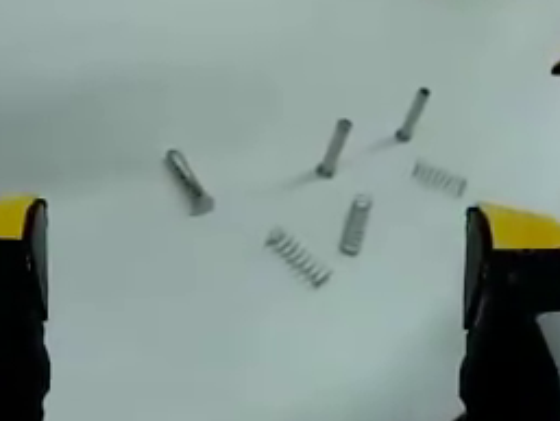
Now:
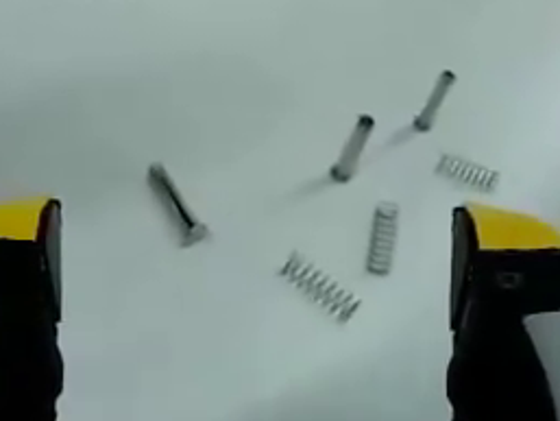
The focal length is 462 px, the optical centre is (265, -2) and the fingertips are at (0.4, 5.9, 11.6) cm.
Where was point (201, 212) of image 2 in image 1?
[209, 189]
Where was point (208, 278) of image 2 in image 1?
[208, 243]
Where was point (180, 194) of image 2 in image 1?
[192, 174]
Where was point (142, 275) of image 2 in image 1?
[154, 238]
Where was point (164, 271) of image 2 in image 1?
[173, 235]
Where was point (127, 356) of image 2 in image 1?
[135, 301]
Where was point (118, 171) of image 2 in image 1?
[137, 154]
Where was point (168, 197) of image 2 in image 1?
[179, 176]
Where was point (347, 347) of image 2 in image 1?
[319, 311]
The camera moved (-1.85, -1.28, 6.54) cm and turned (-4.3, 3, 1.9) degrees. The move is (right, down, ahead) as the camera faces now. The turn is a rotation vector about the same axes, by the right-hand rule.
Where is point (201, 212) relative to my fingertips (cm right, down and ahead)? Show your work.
In image 1: (209, 189)
Lens distortion: significant, but it mostly cancels in the depth
With the camera's turn undone = (209, 189) rotated by (4.3, -3, -1.9) degrees = (192, 153)
Disparity in y = 153 − 212 = -59 px
Pixels from centre = 153 − (-2) = 155 px
Depth = (focal length × move down − pixels from centre × move ahead) ÷ disparity = (462 × (-1.28) − 155 × 6.54) ÷ (-59) = (-591.36 − 1013.7) ÷ (-59) = -1605.06 ÷ (-59) = 27.2 cm
Right of the camera ≈ -4.1 cm
Down from the camera ≈ 13.8 cm
From the fingertips = (right, down, depth) − fingertips = (-4.1, 13.8, 27.2) − (0.4, 5.9, 11.6) = (-4.5, 7.9, 15.6) cm
Between the fingers? no
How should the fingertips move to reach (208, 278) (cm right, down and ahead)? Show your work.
In image 1: (208, 243)
Lens distortion: too large to triangulate
Depth ≈ 23.2 cm
Right of the camera ≈ -3.3 cm
Down from the camera ≈ 16.2 cm
From the fingertips = (right, down, depth) − fingertips = (-3.3, 16.2, 23.2) − (0.4, 5.9, 11.6) = (-3.7, 10.3, 11.6) cm
Between the fingers? no
